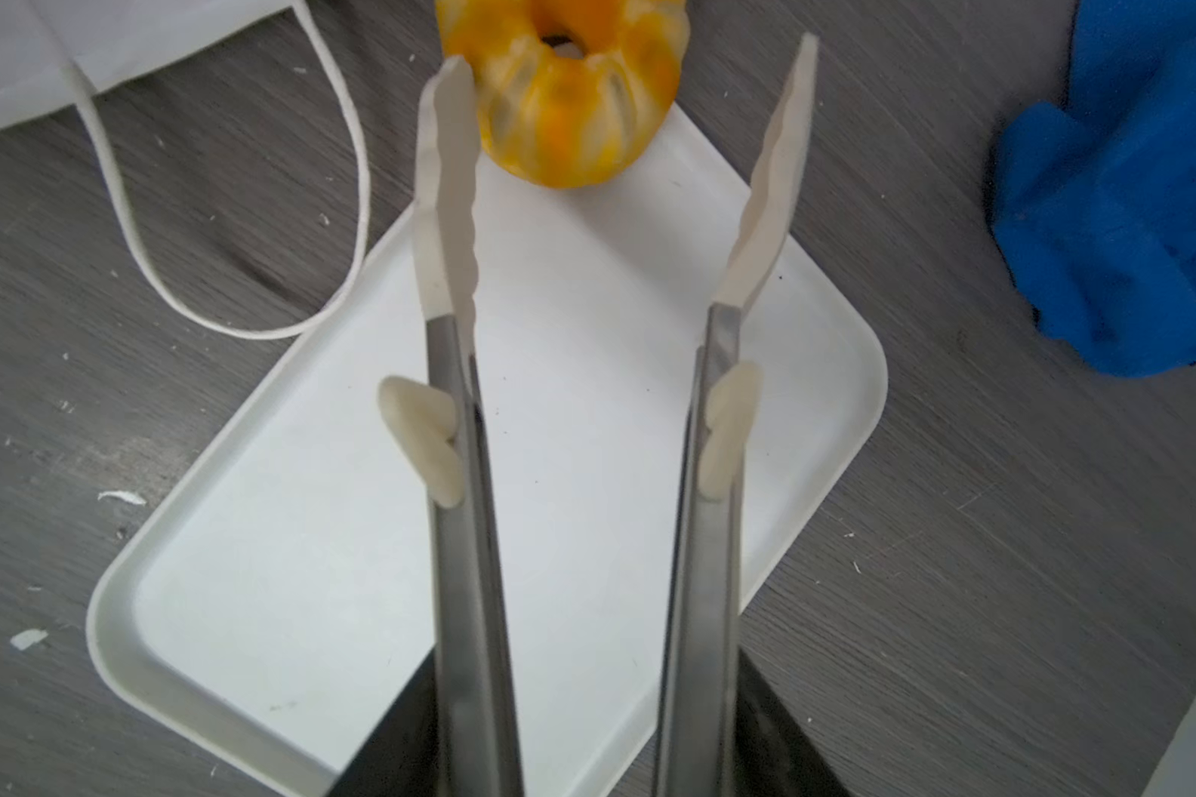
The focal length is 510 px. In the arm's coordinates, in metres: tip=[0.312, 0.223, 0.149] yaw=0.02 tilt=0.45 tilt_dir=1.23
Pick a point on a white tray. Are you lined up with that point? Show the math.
White tray: pixel (260, 617)
Where the gripper would land: (530, 482)
Error right in the image ~ -0.111 m
Error up in the image ~ -0.046 m
Image right, in the arm's axes = (cos(yaw), sin(yaw)) = (cos(0.02), sin(0.02)) = (1.000, 0.020)
Image up, in the arm's axes = (-sin(yaw), cos(yaw)) = (-0.020, 1.000)
Move = error right * image right + error up * image up = -0.111 * (1.000, 0.020) + (-0.046) * (-0.020, 1.000) = (-0.110, -0.048) m
Target = tip + move = (0.312, 0.223) + (-0.110, -0.048) = (0.202, 0.175) m
Length of the move = sqrt((-0.110)**2 + (-0.048)**2) = 0.120 m
Lined up (within 0.02 m)? 0.120 >= 0.02, so no
